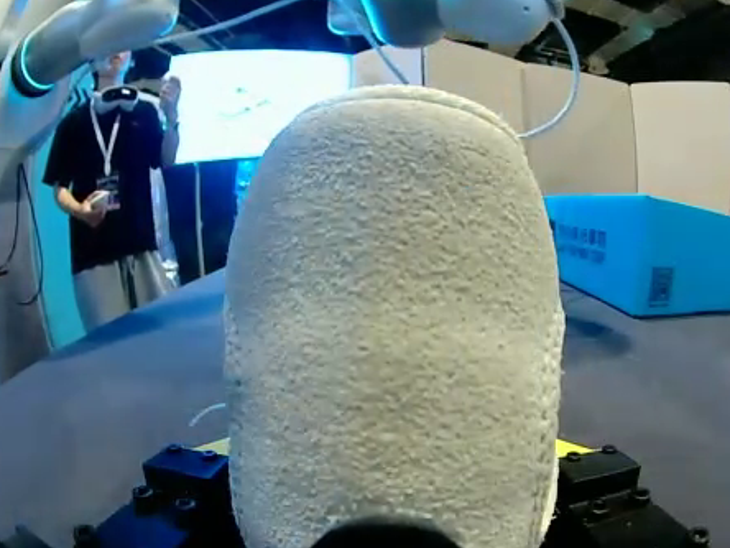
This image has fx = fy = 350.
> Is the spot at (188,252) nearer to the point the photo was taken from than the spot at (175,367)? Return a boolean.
false
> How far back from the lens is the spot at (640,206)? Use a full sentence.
Relative to the camera, the spot at (640,206) sits at a depth of 29.0 centimetres.
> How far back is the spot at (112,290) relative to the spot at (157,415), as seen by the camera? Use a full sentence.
Along the optical axis, the spot at (112,290) is offset behind the spot at (157,415) by 79.5 centimetres.
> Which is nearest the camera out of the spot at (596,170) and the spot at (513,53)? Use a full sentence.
Comparing the spot at (596,170) and the spot at (513,53), the smaller distance from the camera belongs to the spot at (596,170).
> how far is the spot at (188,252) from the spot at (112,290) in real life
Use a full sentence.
A string stretched from the spot at (112,290) to the spot at (188,252) would measure 93.7 centimetres.
